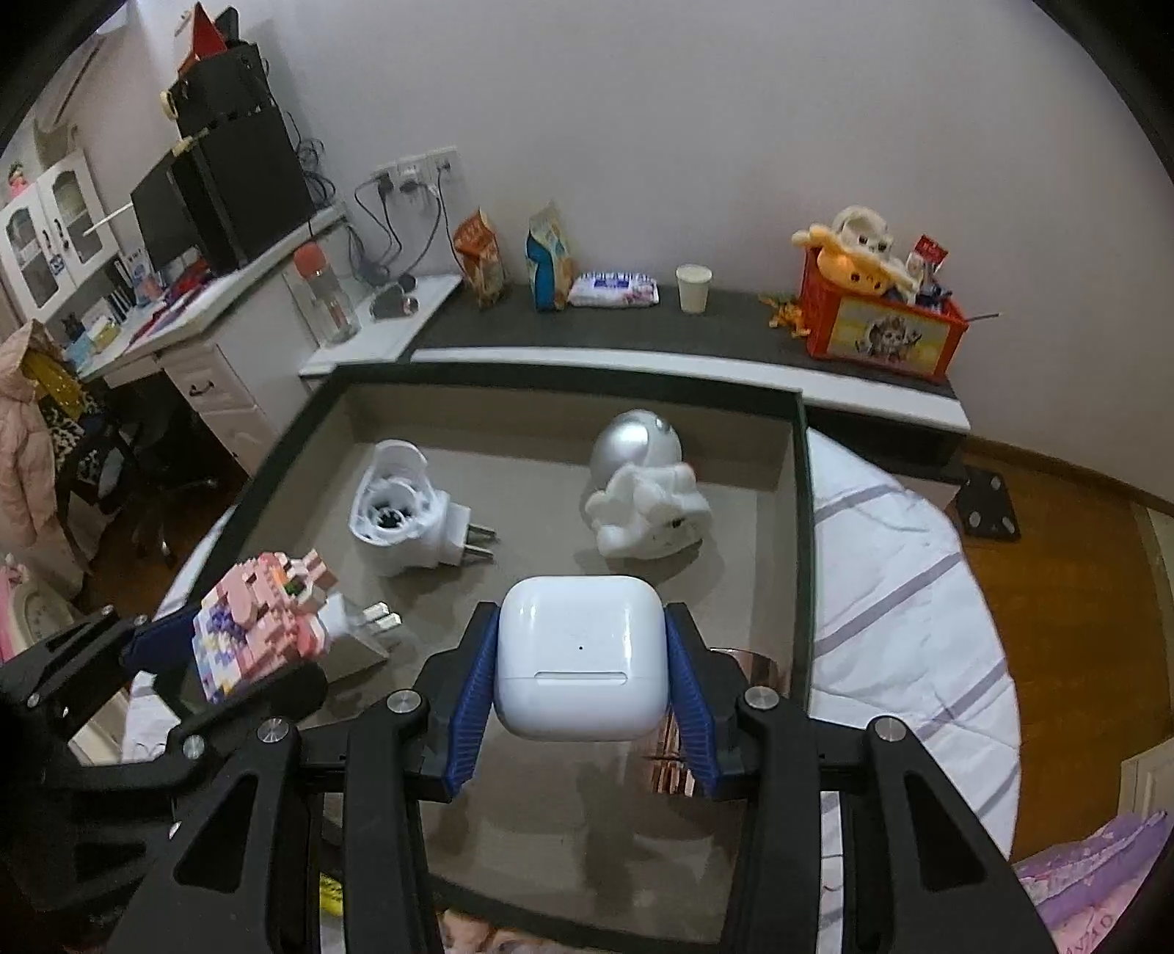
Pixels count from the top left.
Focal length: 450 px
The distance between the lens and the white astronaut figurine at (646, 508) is 7.2 inches.
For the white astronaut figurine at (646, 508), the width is 1.9 inches.
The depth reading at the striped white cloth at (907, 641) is 6.6 inches.
